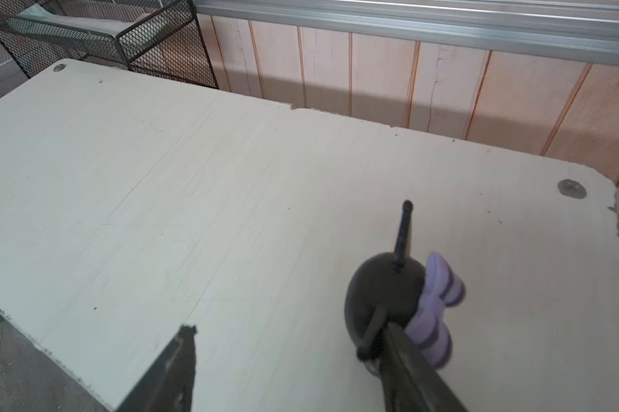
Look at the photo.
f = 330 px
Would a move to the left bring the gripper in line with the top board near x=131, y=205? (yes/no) Yes
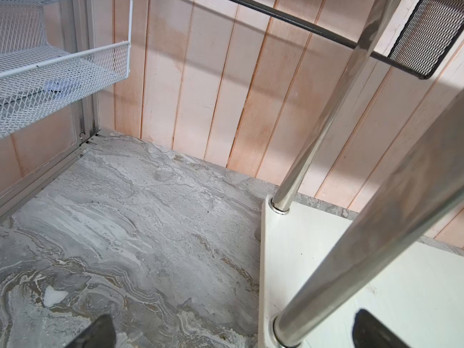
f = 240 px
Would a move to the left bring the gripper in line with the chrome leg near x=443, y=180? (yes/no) No
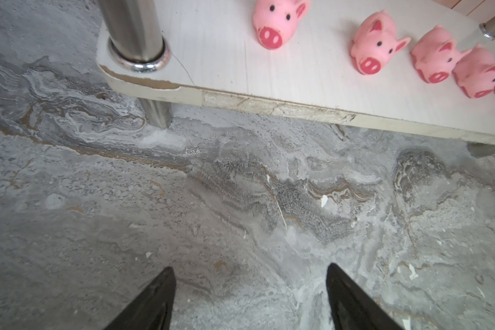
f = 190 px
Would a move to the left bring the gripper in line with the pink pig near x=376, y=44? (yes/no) No
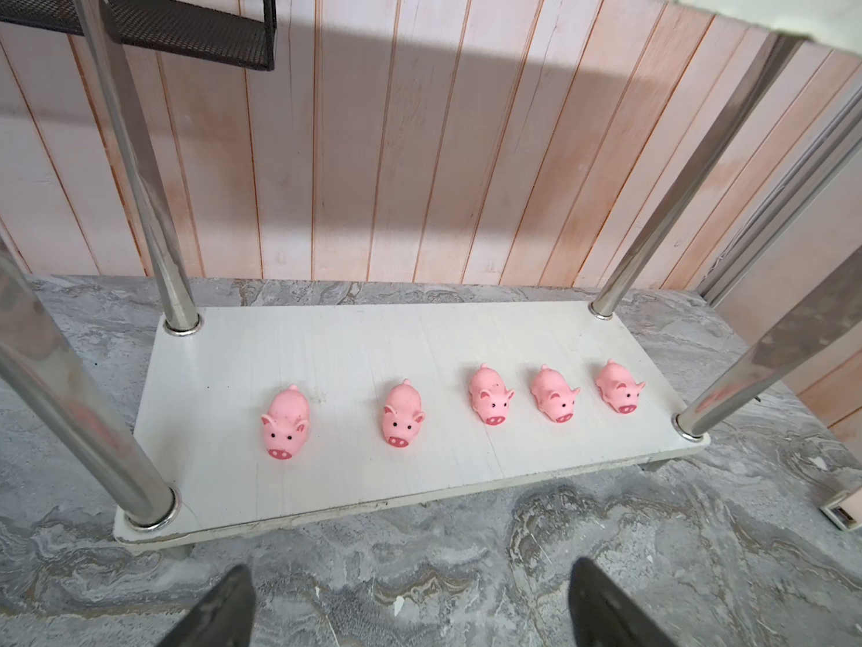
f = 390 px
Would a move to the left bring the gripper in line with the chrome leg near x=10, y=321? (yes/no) Yes
